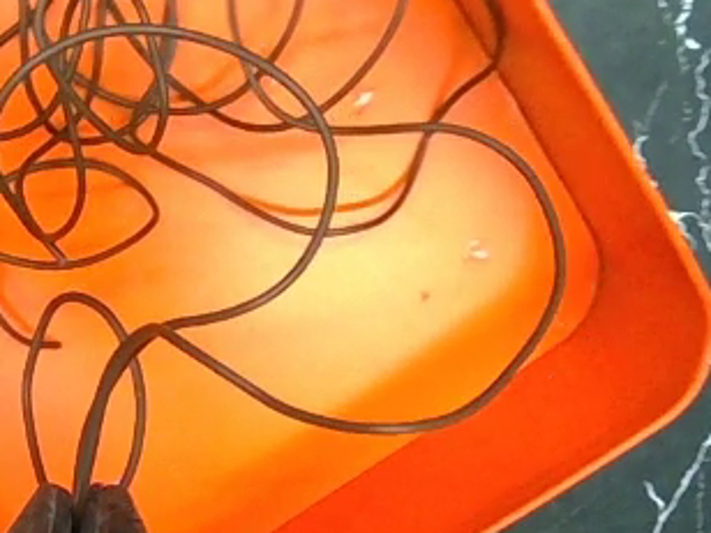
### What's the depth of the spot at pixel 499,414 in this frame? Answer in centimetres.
26.9 cm.

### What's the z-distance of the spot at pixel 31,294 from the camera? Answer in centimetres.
24.6 cm.

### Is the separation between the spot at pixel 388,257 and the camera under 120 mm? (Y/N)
N.

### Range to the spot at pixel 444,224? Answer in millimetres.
268 mm.

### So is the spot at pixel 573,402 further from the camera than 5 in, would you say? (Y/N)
Y.

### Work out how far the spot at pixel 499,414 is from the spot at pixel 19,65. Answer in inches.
5.8 in.

